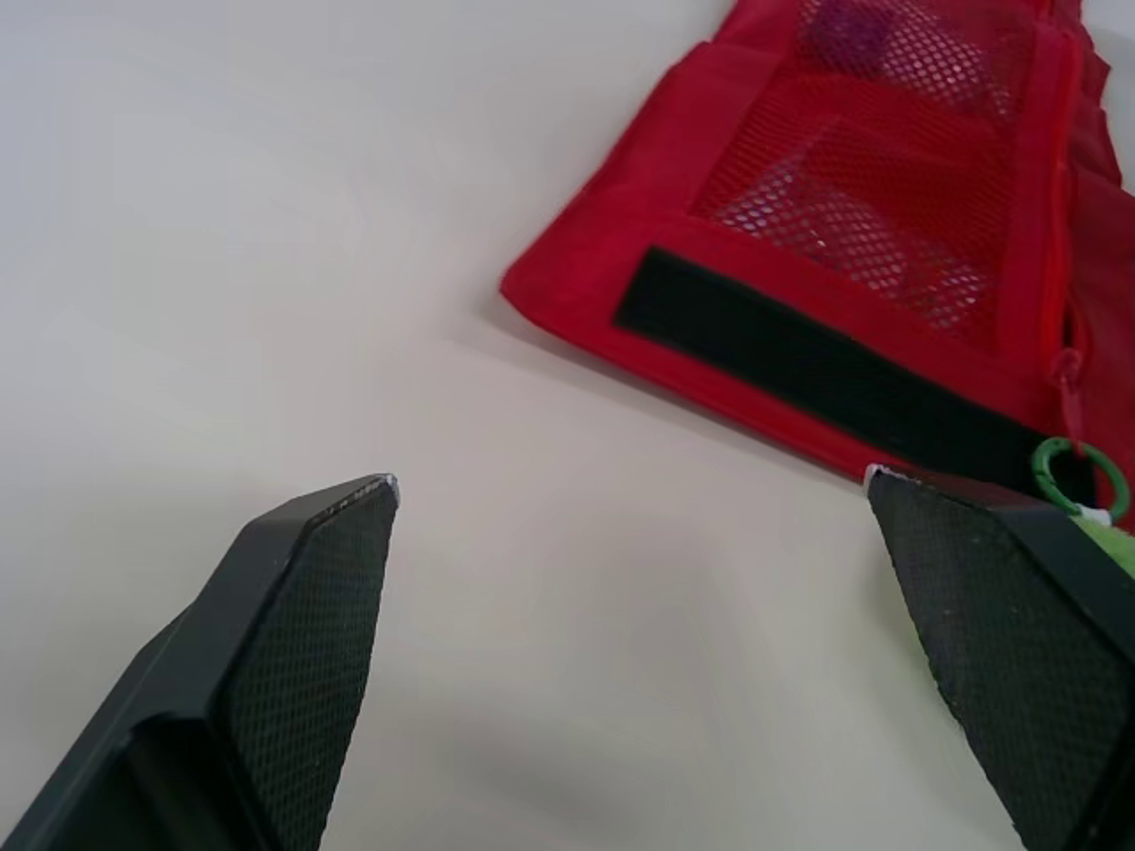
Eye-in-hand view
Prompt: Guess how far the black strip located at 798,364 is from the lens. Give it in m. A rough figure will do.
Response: 0.17 m.

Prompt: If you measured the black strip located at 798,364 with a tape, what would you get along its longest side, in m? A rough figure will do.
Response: 0.10 m.

